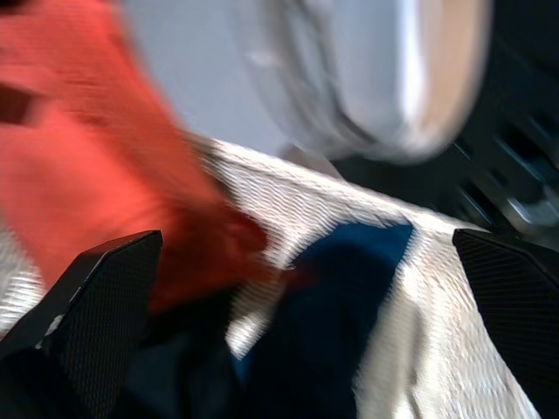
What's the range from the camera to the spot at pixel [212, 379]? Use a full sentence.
By my estimate, the spot at pixel [212, 379] is 27 cm from the camera.
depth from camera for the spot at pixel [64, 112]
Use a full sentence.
From the lens, the spot at pixel [64, 112] is about 15 cm away.
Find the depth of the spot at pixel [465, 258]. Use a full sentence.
The estimated depth of the spot at pixel [465, 258] from the camera is 10 cm.
